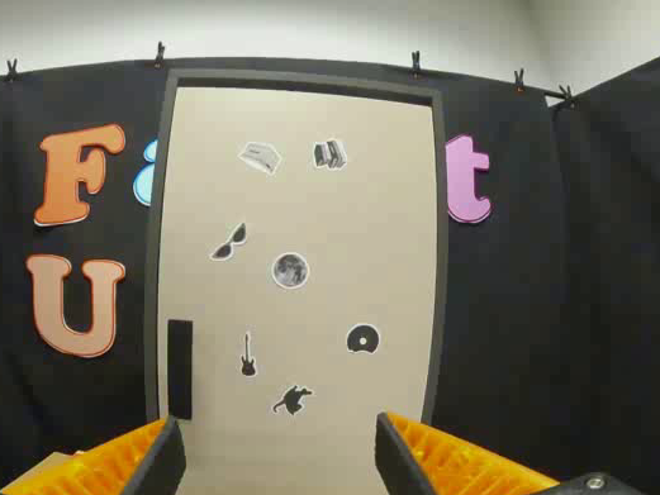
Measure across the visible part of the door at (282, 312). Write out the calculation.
Physical span ≈ 34.9 cm
Edge pixels: (161, 307), (433, 320)
Span in pixels = √((433 − 161)² + (320 − 307)²) = 272 px
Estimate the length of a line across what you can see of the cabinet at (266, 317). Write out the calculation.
Physical span ≈ 35.3 cm
Edge pixels: (158, 313), (433, 325)
Span in pixels = √((433 − 158)² + (325 − 313)²) = 275 px
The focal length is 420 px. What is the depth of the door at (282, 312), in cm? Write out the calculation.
Depth = focal length × physical span / span in pixels = 420 × 34.9 / 272 = 53.9 cm
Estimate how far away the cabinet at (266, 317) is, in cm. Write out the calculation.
Depth = focal length × physical span / span in pixels = 420 × 35.3 / 275 = 53.9 cm
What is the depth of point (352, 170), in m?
0.514
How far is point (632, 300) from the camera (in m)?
0.745
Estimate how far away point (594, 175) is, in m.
0.902
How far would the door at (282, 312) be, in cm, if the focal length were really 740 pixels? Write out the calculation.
Depth = focal length × physical span / span in pixels = 740 × 34.9 / 272 = 94.9 cm
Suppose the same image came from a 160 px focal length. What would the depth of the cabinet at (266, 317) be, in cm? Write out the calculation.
Depth = focal length × physical span / span in pixels = 160 × 35.3 / 275 = 20.5 cm
